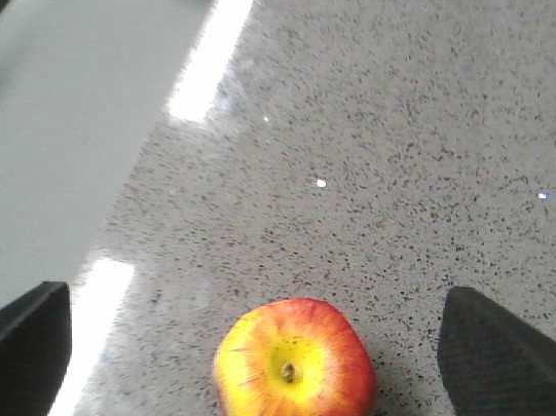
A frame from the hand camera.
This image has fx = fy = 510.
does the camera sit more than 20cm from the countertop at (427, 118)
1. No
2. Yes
2.

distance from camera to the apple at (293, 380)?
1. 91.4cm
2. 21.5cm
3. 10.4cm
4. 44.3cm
2.

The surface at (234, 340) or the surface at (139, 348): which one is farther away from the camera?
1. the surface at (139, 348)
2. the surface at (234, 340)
1.

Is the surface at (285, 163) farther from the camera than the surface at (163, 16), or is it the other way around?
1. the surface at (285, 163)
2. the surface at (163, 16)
2.

